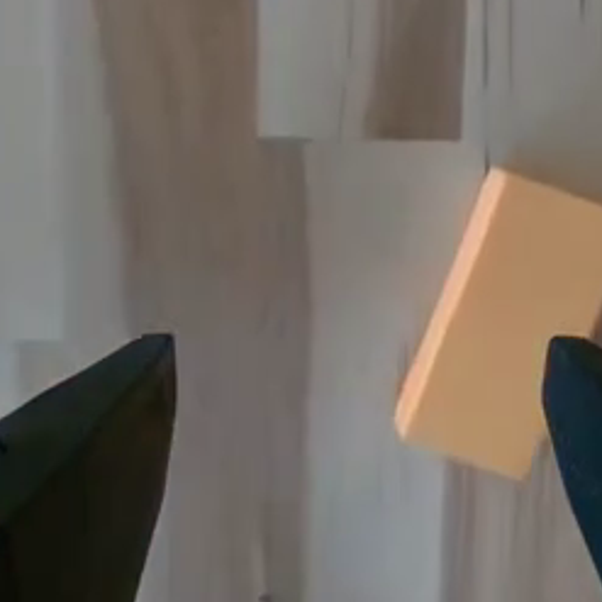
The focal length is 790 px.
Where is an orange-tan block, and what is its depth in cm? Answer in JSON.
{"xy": [544, 247], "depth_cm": 16.2}
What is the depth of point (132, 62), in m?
0.17
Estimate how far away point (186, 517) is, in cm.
19.0
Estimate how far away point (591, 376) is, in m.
0.09
